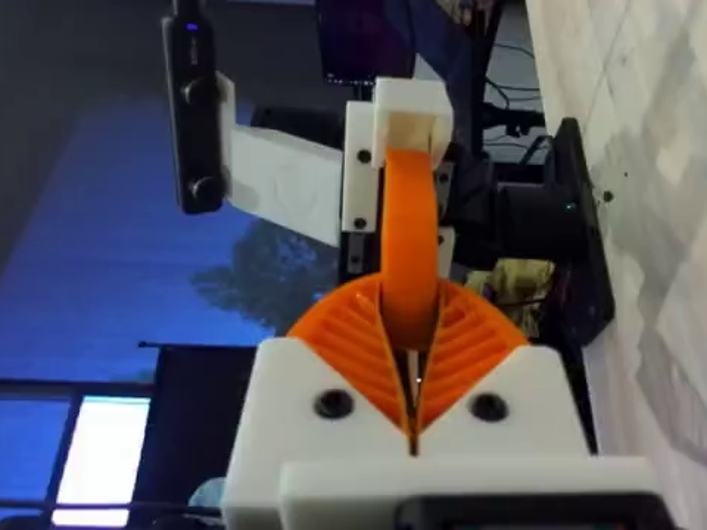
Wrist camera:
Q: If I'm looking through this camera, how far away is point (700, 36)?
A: Point (700, 36) sits about 284 mm away.
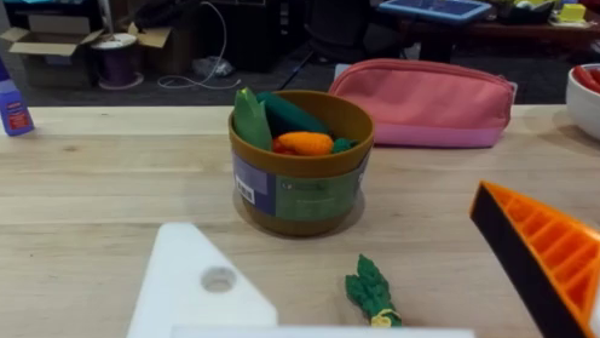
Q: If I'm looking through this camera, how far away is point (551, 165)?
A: Point (551, 165) sits about 556 mm away.
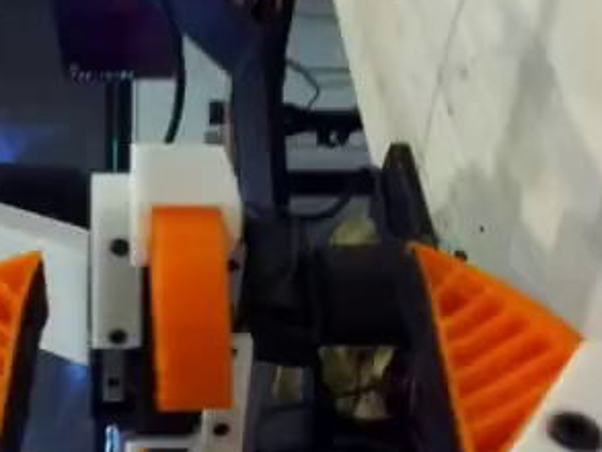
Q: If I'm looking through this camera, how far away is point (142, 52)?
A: Point (142, 52) sits about 2161 mm away.
